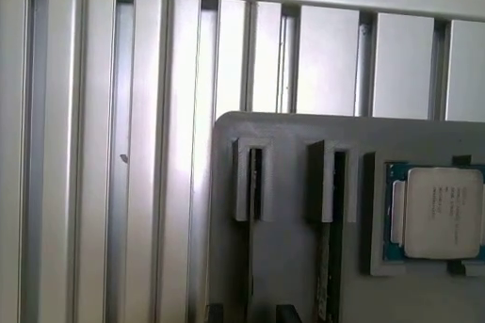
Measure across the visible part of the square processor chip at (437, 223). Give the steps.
True size: about 4.3 cm
Endpoints: (437, 259), (439, 166)
Apparent size = sqrt((439 - 437)^2 + (259 - 166)^2) = 93 px
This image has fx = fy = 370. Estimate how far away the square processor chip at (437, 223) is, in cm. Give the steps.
Depth = focal length * true size / apparent size = 370 * 4.3 / 93 = 17.1 cm
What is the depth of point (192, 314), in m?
0.186
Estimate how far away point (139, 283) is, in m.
0.183
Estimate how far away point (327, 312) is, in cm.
16.6
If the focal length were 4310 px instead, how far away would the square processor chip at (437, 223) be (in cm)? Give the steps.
Depth = focal length * true size / apparent size = 4310 * 4.3 / 93 = 199.3 cm
